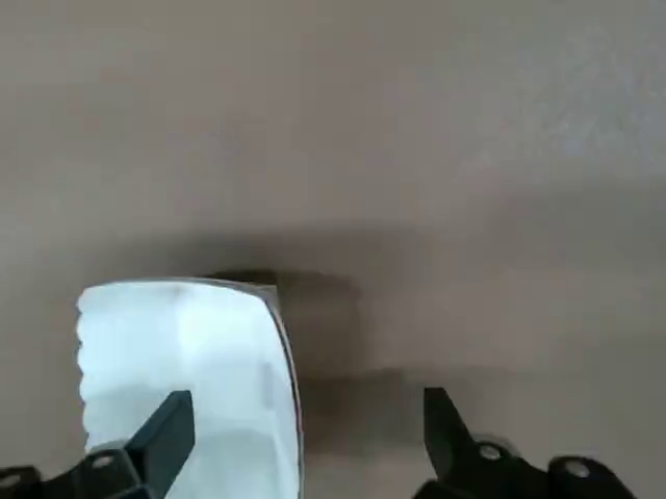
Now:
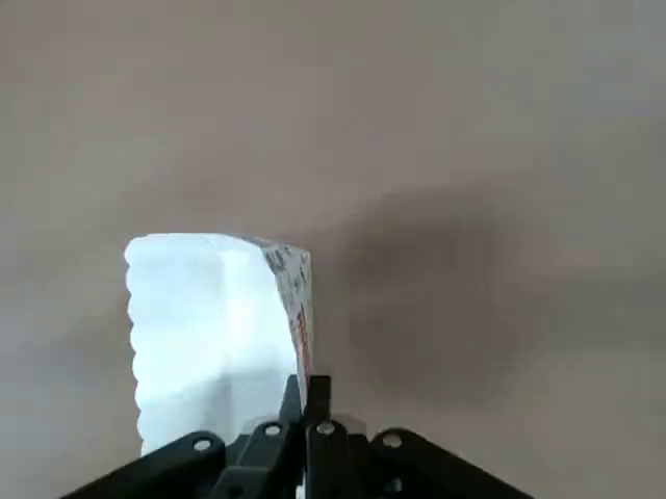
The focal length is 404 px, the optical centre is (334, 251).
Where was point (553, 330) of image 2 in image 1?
[578, 429]
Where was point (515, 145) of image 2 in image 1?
[609, 161]
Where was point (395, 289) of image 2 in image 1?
[374, 321]
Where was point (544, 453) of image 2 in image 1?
out of view
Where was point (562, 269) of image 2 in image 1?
[617, 351]
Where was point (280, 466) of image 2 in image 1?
on the gripper
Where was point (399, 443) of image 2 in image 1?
on the gripper
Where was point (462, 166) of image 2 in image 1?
[525, 171]
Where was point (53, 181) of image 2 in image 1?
out of view
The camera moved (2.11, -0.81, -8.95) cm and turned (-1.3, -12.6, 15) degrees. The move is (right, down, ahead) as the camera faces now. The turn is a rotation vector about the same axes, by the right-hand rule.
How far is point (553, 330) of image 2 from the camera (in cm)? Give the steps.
In image 1: (578, 429)
Lens distortion: small
Without the rotation = (578, 429) rotated by (1.3, 12.6, -15) degrees = (764, 357)
Parallax in x = 764 − 553 = 211 px
Pixels from centre = 764 − 334 = 430 px
Depth = (focal length × move right − pixels from centre × move ahead) ÷ parallax = (404 × 2.11 − 430 × (-8.95)) ÷ 211 = (852.44 − (-3848.5)) ÷ 211 = 4700.94 ÷ 211 = 22.3 cm
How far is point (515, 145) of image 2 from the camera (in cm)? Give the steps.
In image 1: (609, 161)
Lens distortion: small
Without the rotation = (609, 161) rotated by (1.3, 12.6, -15) degrees = (722, 37)
Parallax in x = 722 − 515 = 207 px
Pixels from centre = 722 − 334 = 388 px
Depth = (focal length × move right − pixels from centre × move ahead) ÷ parallax = (404 × 2.11 − 388 × (-8.95)) ÷ 207 = (852.44 − (-3472.6)) ÷ 207 = 4325.04 ÷ 207 = 20.9 cm
